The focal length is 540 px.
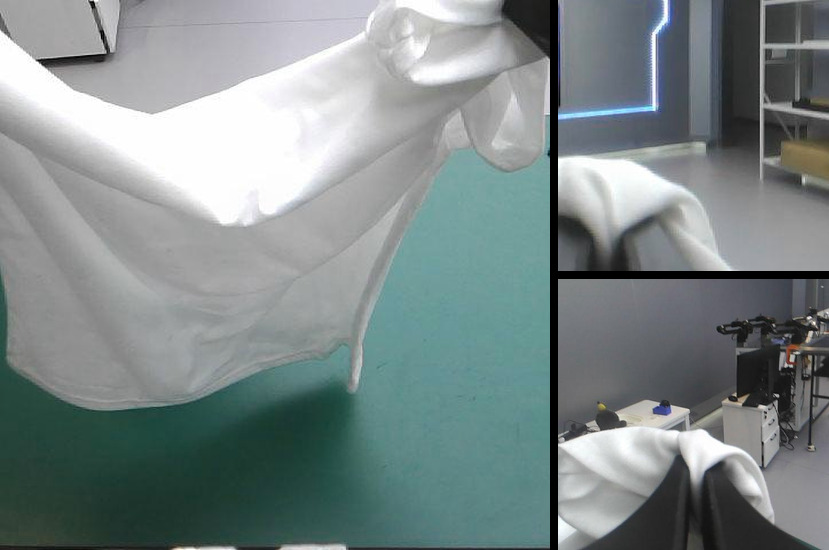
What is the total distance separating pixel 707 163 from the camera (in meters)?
6.27

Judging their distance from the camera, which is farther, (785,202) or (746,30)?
(746,30)

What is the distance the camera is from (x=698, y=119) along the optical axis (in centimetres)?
668.6

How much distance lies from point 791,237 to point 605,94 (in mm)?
2513

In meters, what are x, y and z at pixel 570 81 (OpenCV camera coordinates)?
(-1.263, -0.551, 5.497)

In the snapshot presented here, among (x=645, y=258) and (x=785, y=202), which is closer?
(x=645, y=258)

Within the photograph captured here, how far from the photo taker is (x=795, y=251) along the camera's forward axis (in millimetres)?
4057

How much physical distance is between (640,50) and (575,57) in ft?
2.88

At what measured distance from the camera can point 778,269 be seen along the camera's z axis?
3.77 m

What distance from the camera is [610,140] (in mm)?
5891

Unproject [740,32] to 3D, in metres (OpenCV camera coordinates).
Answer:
(0.612, -1.349, 7.188)

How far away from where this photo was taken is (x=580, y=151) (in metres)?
5.67

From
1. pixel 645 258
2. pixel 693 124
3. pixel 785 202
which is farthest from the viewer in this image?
pixel 693 124

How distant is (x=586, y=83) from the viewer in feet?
18.43

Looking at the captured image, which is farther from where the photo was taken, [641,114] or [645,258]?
[641,114]

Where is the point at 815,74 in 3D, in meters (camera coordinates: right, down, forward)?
(1.285, -0.671, 6.100)

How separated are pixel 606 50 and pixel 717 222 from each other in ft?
7.60

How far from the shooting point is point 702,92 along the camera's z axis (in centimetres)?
664.6

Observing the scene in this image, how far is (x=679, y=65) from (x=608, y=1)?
3.992ft

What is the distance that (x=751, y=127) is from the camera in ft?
23.46

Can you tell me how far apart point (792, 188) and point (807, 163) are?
0.31 metres

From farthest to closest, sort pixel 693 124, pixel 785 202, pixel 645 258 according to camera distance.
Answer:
pixel 693 124, pixel 785 202, pixel 645 258

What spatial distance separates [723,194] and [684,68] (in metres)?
1.94
